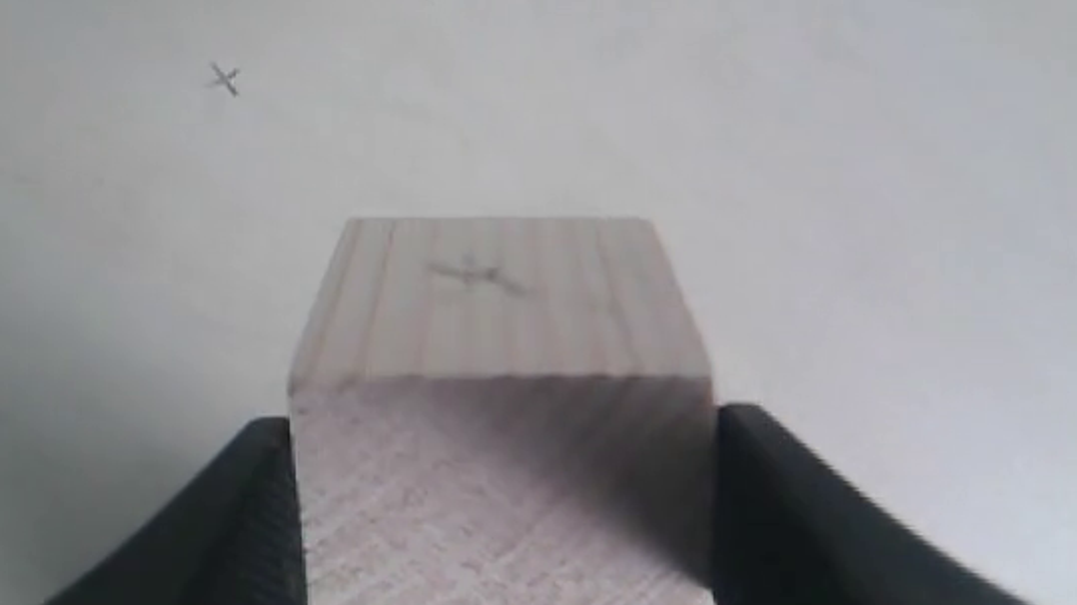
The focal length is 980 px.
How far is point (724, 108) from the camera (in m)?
0.271
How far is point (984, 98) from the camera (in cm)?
27.4
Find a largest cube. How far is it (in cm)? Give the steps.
Location: (502, 410)
Opposite edges: (296, 463), (710, 463)
Apparent size = 710 - 296 = 414 px
Actual size ≈ 4.6 cm
Depth = focal length * actual size / apparent size = 980 * 4.6 / 414 = 10.9 cm
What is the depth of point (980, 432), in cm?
29.0
